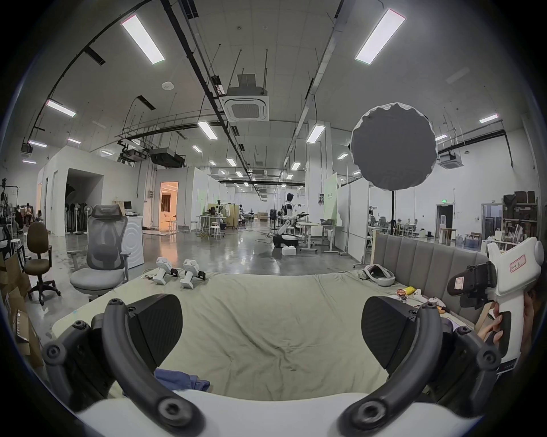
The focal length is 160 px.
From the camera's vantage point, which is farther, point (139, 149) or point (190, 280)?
point (139, 149)

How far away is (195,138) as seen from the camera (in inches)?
265.48

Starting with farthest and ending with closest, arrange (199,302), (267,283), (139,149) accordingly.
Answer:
(139,149) → (267,283) → (199,302)

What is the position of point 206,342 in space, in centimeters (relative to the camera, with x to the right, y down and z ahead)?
(-25.5, 46.8, 46.1)

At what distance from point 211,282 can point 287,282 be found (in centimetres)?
54.7

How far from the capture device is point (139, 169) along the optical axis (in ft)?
18.41

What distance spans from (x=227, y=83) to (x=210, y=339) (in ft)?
20.61

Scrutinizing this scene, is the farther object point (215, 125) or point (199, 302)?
point (215, 125)

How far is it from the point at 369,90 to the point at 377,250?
5515 mm

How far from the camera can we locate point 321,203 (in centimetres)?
631.5

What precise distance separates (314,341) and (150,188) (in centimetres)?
845.1

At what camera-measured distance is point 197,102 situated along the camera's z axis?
14.882 ft

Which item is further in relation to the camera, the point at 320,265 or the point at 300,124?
the point at 300,124

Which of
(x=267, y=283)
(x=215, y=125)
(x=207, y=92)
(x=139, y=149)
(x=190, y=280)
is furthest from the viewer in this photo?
(x=139, y=149)

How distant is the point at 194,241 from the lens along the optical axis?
4.80m

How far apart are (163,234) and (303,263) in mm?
5312

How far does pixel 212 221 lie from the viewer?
648.8 cm

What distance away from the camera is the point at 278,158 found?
8167mm

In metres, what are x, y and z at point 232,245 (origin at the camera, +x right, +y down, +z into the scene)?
(-1.213, 0.789, 4.649)

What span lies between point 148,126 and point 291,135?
23.055ft

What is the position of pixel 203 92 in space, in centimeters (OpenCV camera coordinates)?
(-240.5, -438.1, 407.7)

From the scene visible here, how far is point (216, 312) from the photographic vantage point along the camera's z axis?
2.237 feet

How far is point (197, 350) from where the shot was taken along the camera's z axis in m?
0.41
